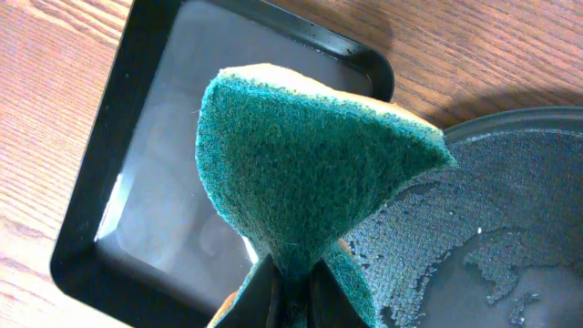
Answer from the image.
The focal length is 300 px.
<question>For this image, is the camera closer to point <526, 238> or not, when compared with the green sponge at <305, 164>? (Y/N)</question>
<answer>N</answer>
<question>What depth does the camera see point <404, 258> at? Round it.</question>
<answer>Approximately 0.25m.</answer>
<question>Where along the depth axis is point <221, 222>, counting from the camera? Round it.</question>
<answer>It's roughly 0.26m from the lens.</answer>
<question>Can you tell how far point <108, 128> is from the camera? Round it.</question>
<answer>It's roughly 0.23m from the lens.</answer>
